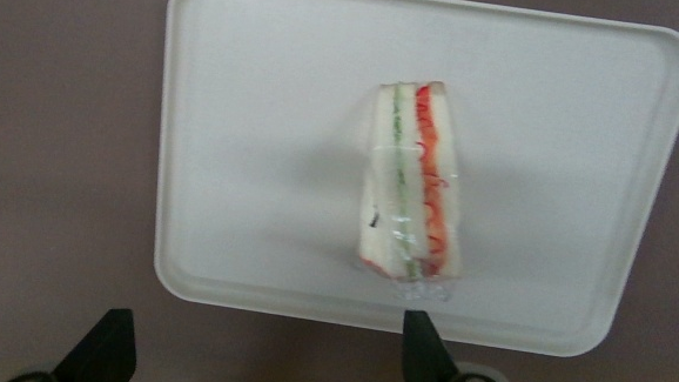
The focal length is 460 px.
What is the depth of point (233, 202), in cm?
37.3
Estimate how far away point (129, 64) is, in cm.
35.3
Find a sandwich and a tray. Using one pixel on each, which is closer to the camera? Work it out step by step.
Sandwich: pixel (410, 182), depth: about 30.0 cm
Tray: pixel (255, 116), depth: about 35.4 cm
Compare the depths: 30.0 < 35.4
Answer: sandwich
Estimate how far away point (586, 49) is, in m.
0.324
